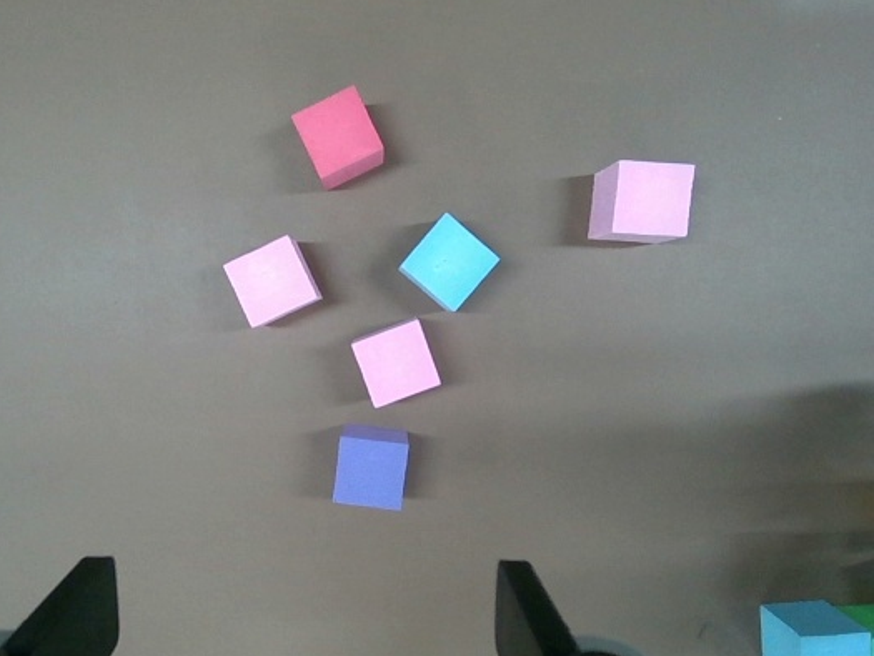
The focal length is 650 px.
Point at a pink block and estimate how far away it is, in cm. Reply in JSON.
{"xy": [335, 129], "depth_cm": 54.4}
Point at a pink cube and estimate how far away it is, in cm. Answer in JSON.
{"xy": [272, 280], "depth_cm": 55.8}
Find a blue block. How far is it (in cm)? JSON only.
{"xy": [450, 262], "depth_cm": 54.8}
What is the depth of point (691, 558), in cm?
61.9
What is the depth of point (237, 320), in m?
0.622
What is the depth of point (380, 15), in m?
0.591
